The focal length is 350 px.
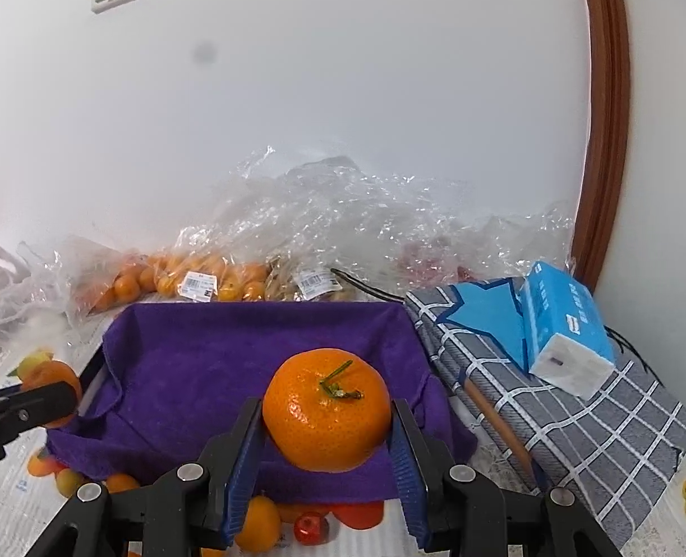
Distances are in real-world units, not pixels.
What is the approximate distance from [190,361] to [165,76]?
0.410 m

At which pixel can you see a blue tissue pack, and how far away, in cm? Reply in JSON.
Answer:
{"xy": [567, 325], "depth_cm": 27.1}

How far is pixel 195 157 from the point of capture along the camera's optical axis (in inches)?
18.02

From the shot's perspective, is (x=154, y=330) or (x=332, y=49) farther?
(x=332, y=49)

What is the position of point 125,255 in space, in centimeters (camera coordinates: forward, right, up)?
(43.3, -31.5, 4.2)

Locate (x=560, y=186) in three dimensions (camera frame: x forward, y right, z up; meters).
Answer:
(0.502, 0.377, 0.170)

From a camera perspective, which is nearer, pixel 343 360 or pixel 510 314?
pixel 343 360

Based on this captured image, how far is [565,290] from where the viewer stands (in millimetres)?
325

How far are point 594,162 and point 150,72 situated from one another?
2.375ft

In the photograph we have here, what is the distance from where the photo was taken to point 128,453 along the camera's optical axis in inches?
7.35

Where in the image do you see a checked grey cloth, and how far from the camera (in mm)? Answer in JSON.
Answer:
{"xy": [572, 403], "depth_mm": 266}

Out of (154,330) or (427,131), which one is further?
(427,131)

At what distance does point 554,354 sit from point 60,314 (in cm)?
63.2

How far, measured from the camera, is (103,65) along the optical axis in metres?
0.368

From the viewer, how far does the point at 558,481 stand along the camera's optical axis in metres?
0.178

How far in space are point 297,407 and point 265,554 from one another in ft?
0.529

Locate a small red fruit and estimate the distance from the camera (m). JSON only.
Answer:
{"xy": [310, 528], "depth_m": 0.173}

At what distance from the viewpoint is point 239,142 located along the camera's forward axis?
45.7 cm

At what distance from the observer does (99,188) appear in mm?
456

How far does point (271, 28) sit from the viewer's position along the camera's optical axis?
0.387m
